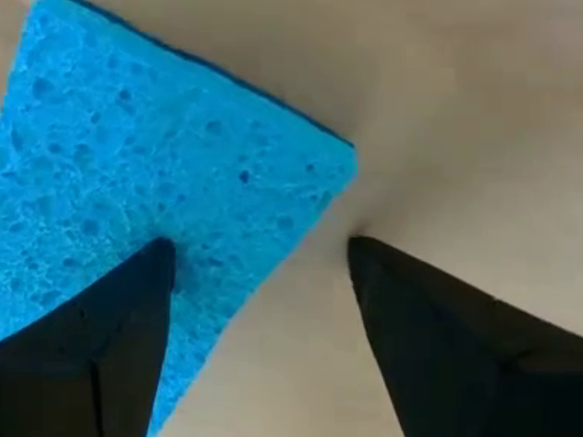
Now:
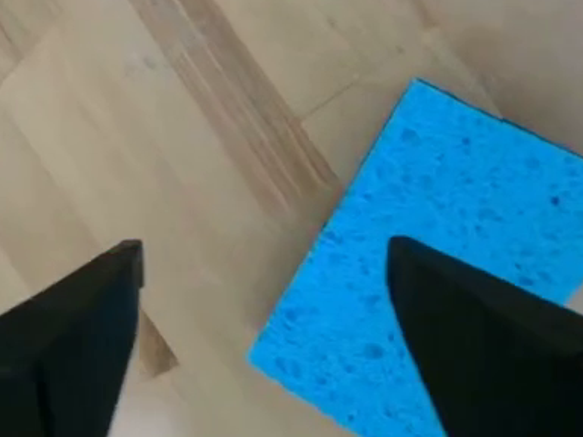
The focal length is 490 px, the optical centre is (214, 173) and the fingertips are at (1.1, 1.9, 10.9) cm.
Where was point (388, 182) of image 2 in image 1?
[32, 154]
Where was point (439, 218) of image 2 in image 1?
[111, 196]
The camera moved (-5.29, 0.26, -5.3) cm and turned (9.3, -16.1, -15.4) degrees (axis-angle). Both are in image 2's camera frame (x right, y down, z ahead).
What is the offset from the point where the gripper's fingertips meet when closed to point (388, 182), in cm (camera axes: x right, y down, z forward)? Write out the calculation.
Match in image 1: (32, 154)
Lens distortion: small
Corrected for the turn = (32, 154) rotated by (-9.3, 16.1, 15.4) degrees = (176, 205)
Disparity in x = 176 - 388 = -212 px
Pixels from centre = 176 - 214 = -38 px
Depth = (focal length * move right - pixels from centre * move ahead) / disparity = (490 * (-5.29) - (-38) * (-5.3)) / (-212) = (-2592.1 - 201.4) / (-212) = -2793.5 / (-212) = 13.2 cm
Right of the camera = (x - centre x) * depth / focal length = (388 - 214) * 13.2 / 490 = 4.7 cm
Down from the camera = (y - centre y) * depth / focal length = (182 - 173) * 13.2 / 490 = 0.2 cm
From the fingertips = (right, down, depth) - fingertips = (4.7, 0.2, 13.2) - (1.1, 1.9, 10.9) = (3.6, -1.7, 2.3) cm
Is that point where the fingertips would close? no
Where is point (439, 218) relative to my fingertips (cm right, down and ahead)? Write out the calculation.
Match in image 1: (111, 196)
Lens distortion: small
Corrected for the turn = (111, 196) rotated by (-9.3, 16.1, 15.4) degrees = (235, 265)
Disparity in x = 235 - 439 = -204 px
Pixels from centre = 235 - 214 = 21 px
Depth = (focal length * move right - pixels from centre * move ahead) / disparity = (490 * (-5.29) - 21 * (-5.3)) / (-204) = (-2592.1 - (-111.3)) / (-204) = -2480.8 / (-204) = 12.2 cm
Right of the camera = (x - centre x) * depth / focal length = (439 - 214) * 12.2 / 490 = 5.6 cm
Down from the camera = (y - centre y) * depth / focal length = (218 - 173) * 12.2 / 490 = 1.1 cm
From the fingertips = (right, down, depth) - fingertips = (5.6, 1.1, 12.2) - (1.1, 1.9, 10.9) = (4.5, -0.8, 1.3) cm
Is that point where the fingertips would close? maybe
